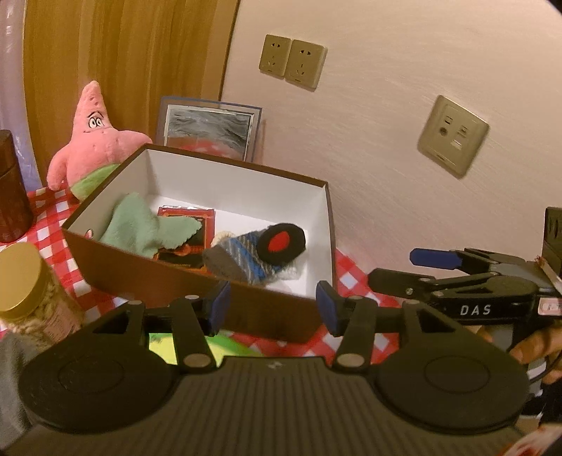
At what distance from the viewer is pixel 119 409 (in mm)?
36

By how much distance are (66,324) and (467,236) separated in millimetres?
540

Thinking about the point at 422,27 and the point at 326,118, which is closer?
the point at 422,27

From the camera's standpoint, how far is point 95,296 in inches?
12.20

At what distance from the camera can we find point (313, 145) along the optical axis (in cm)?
48.5

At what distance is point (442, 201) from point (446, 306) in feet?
0.86

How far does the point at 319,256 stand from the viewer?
1.243ft

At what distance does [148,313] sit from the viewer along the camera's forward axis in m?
0.08

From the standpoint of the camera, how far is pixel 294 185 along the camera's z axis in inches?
17.90

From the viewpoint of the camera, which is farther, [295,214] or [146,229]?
[295,214]

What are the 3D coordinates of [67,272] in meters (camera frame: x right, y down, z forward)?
(-0.334, 0.080, 0.320)

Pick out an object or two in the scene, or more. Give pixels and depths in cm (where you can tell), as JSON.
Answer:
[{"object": "red packet", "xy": [209, 227], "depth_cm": 46.5}, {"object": "pink starfish plush", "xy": [94, 143], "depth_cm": 38.1}, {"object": "brown box", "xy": [147, 274], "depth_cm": 26.3}, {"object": "brown canister", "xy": [11, 189]}, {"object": "gold-lidded jar", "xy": [31, 298]}, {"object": "green cloth", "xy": [140, 228], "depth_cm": 37.1}]

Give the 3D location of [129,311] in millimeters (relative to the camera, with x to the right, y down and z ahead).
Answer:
(-52, 32, 79)

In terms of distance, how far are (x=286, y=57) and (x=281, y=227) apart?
1.113 feet

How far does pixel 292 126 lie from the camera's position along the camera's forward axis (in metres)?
0.51

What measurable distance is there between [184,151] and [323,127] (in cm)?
25.4

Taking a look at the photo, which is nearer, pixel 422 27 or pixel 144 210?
pixel 422 27

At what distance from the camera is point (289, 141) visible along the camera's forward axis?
52.8 centimetres
